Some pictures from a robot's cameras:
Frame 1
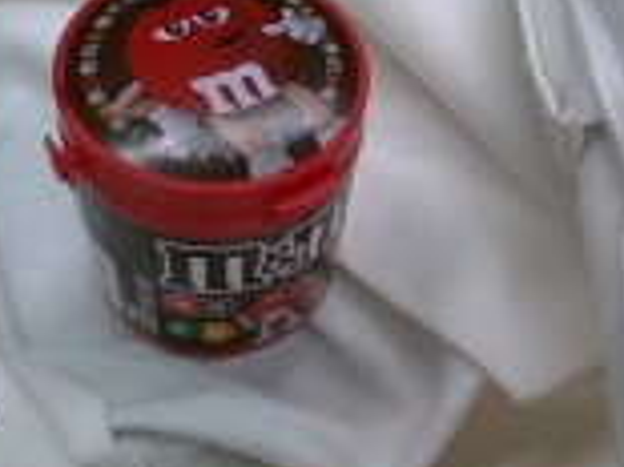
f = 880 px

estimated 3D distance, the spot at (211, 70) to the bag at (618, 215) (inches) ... 3.5
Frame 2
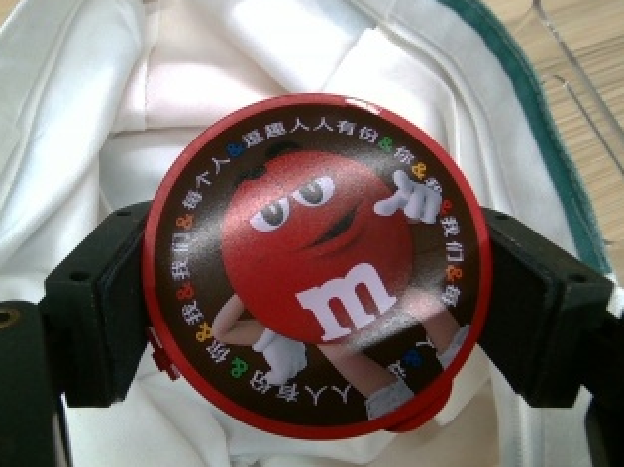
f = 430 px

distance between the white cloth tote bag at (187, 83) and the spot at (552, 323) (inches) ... 8.0
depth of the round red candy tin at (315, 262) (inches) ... 2.6
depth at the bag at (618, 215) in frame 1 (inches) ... 7.0
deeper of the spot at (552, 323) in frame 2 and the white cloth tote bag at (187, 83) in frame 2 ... white cloth tote bag at (187, 83) in frame 2
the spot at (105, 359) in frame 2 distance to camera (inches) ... 2.6
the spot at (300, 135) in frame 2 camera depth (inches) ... 2.8
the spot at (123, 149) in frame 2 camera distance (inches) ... 9.1
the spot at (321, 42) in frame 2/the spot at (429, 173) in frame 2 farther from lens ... spot at (321, 42) in frame 2
